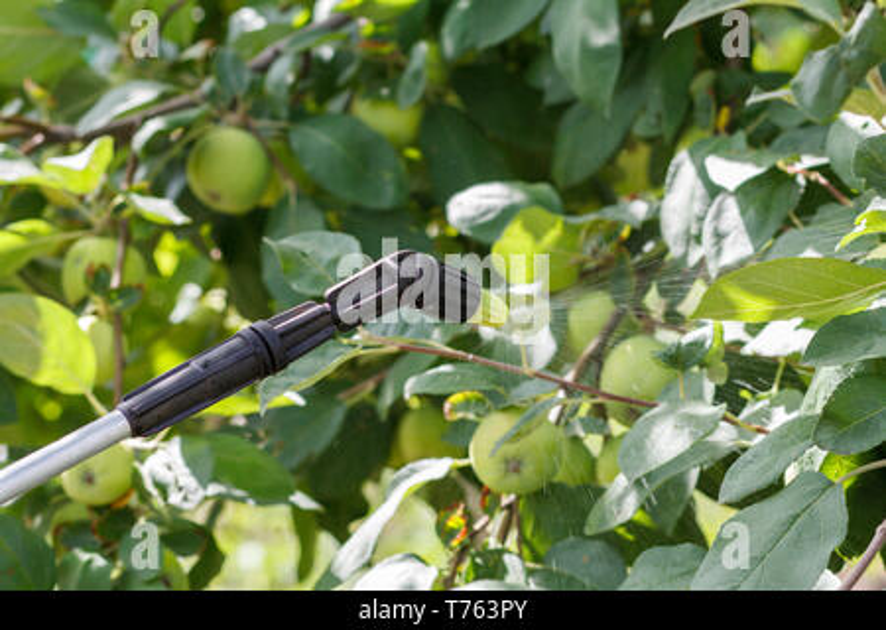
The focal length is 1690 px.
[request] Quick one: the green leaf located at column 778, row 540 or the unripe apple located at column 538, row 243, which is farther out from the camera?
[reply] The unripe apple
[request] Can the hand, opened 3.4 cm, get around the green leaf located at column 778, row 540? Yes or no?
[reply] No
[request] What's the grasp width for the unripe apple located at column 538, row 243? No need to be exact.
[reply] 5 cm
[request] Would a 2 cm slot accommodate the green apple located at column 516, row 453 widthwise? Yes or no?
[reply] No
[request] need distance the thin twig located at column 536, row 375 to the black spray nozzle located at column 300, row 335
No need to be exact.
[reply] 27 cm
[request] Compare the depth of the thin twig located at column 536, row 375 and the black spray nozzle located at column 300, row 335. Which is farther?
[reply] The thin twig
